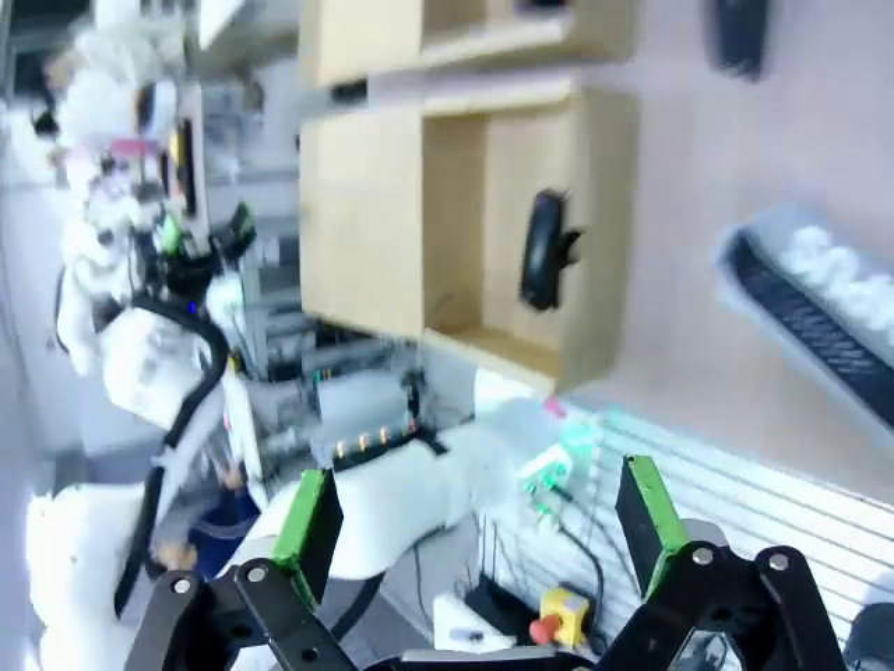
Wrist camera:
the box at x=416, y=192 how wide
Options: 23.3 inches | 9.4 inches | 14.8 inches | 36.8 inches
9.4 inches
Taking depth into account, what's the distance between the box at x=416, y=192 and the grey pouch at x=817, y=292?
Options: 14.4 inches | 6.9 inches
14.4 inches
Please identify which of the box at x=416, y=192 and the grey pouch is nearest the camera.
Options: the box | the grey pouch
the grey pouch
